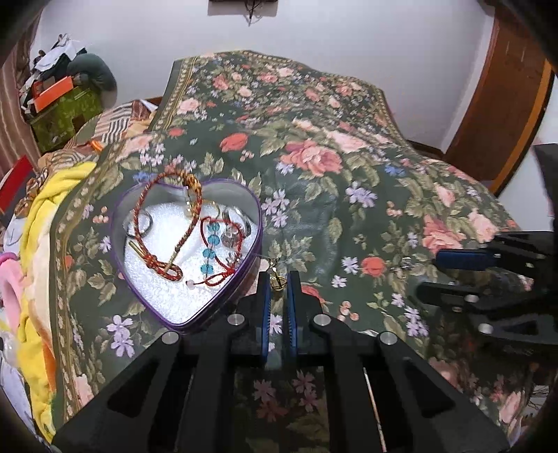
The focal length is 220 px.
Let me know how far beyond the spot at pixel column 379, row 191 the spot at pixel column 203, row 96 sits along the viewing direction. Measure in mm. No need to be exact. Tell me briefly.
Answer: The spot at pixel column 203, row 96 is 225 mm farther back.
Let me know how far beyond the spot at pixel column 150, row 306 the spot at pixel column 215, row 239 sits along the viewing direction. Measure in mm. No need to be exact. Tell me briefly.
Answer: The spot at pixel column 215, row 239 is 36 mm farther back.
Let me know how far beyond the spot at pixel column 120, row 321 the spot at pixel column 376, row 173 sits along the viewing direction. Measure in mm. No need to be exact. Tell me briefly.
Answer: The spot at pixel column 376, row 173 is 99 mm farther back.
